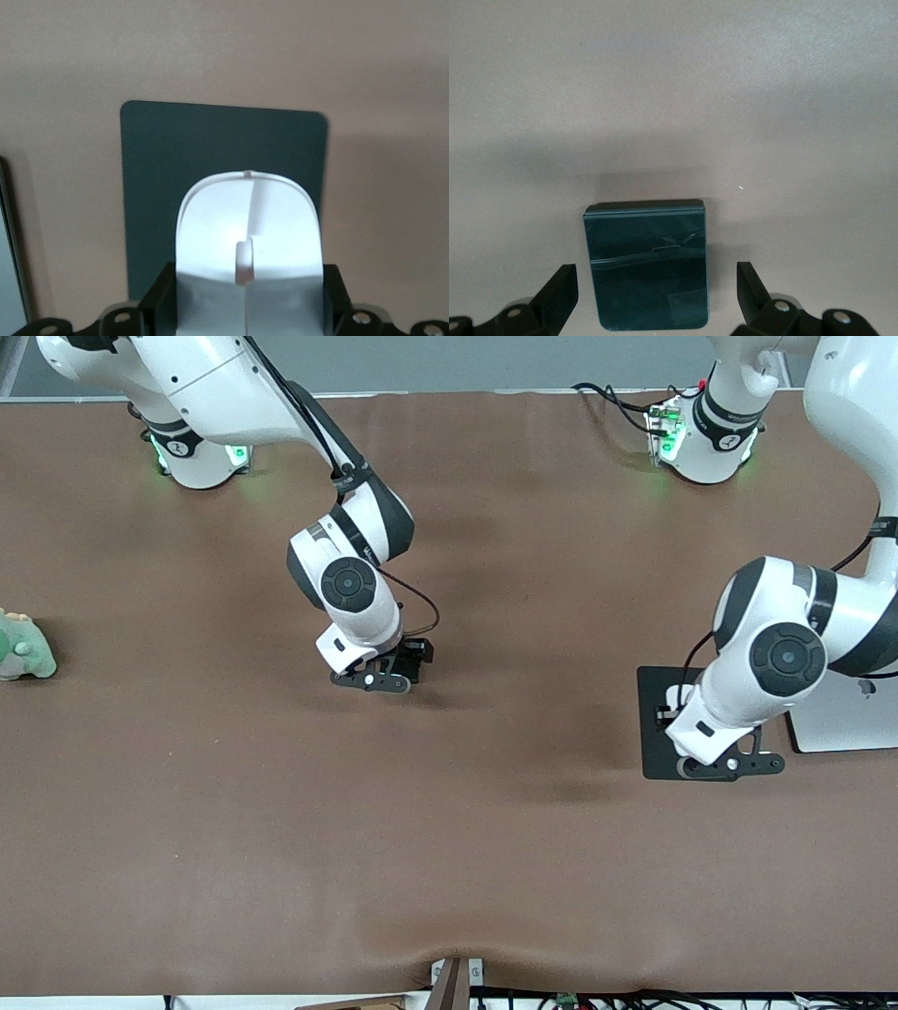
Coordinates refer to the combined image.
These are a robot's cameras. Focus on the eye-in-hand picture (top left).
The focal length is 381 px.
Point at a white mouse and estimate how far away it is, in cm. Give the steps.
Location: (248, 244)
Endpoints: (176, 276), (321, 276)
Apparent size = 321 - 176 = 145 px
True size ≈ 5.2 cm
Depth = focal length · true size / apparent size = 381 · 5.2 / 145 = 13.7 cm
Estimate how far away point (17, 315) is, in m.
0.341
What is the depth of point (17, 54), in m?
0.297
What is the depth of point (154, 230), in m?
0.318
